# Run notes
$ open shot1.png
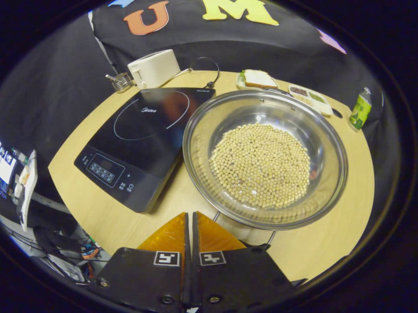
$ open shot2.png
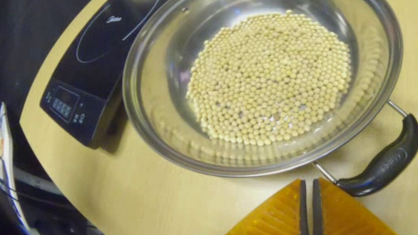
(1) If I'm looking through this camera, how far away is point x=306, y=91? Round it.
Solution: Approximately 20cm.
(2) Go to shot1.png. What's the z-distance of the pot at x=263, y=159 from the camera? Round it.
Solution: It's about 24cm away.
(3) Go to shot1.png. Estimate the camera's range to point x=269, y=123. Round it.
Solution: I'd estimate 28cm.
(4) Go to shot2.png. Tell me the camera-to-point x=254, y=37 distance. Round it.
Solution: It's 24cm away.
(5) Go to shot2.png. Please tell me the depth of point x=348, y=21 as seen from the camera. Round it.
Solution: I'd estimate 18cm.
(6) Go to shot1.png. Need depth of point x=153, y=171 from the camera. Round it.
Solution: Its depth is about 20cm.
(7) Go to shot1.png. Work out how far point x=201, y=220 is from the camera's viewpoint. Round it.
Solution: Estimated at 12cm.
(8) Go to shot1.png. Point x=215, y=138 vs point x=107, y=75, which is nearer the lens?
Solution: Point x=215, y=138 is closest.
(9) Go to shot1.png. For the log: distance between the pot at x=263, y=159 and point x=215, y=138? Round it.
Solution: Somewhere around 10cm.
